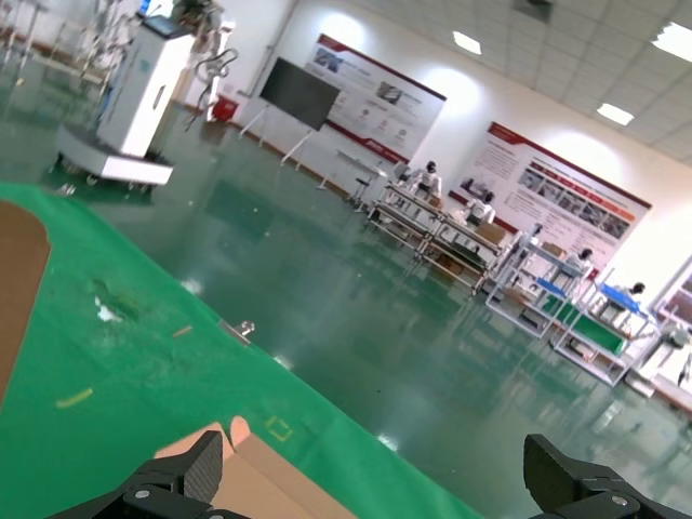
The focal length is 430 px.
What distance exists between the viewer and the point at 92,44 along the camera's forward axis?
16.681ft

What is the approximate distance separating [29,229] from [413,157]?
634.6 cm

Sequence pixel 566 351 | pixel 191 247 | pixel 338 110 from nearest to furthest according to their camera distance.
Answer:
pixel 191 247, pixel 566 351, pixel 338 110

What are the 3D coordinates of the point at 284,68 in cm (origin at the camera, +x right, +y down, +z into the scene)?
(-98.4, -300.7, 654.9)

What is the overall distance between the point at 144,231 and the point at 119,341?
2296 millimetres

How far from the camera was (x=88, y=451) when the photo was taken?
453 mm

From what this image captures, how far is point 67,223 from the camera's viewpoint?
84.3 centimetres

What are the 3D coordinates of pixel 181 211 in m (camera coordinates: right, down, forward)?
(-1.307, -0.398, 3.304)

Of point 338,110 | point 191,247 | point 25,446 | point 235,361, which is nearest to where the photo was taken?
point 25,446

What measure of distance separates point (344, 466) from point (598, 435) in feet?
12.783

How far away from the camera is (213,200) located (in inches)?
156.85

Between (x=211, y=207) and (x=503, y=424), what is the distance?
295.2 cm

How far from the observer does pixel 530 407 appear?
347.5 cm

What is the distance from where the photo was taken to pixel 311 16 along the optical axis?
6.436 m

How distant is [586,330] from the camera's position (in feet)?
17.870

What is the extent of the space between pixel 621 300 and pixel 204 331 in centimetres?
580.8

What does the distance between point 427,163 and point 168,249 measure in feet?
14.742

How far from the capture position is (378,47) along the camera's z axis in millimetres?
6265

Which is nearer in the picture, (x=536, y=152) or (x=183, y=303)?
(x=183, y=303)

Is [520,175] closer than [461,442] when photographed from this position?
No

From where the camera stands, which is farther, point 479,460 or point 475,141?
point 475,141

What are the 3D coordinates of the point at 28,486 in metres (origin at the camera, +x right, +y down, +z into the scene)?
(-0.301, 0.211, 0.395)

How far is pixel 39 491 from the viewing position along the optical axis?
15.54 inches
